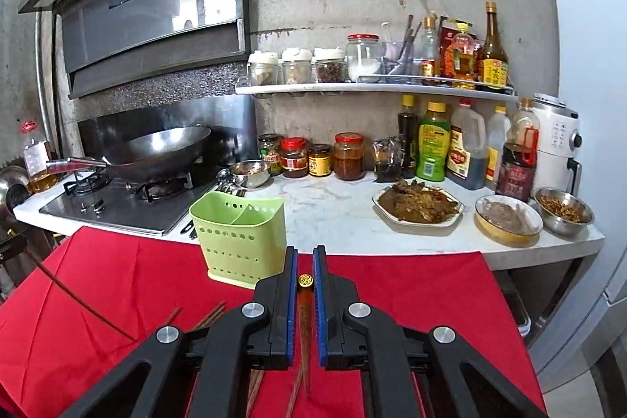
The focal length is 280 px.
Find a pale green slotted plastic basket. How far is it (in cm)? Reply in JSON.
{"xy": [241, 233], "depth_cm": 38.5}
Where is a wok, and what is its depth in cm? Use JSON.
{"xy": [152, 162], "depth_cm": 61.6}
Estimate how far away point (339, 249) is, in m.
0.528
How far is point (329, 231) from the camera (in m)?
0.585
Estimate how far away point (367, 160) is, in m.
0.878
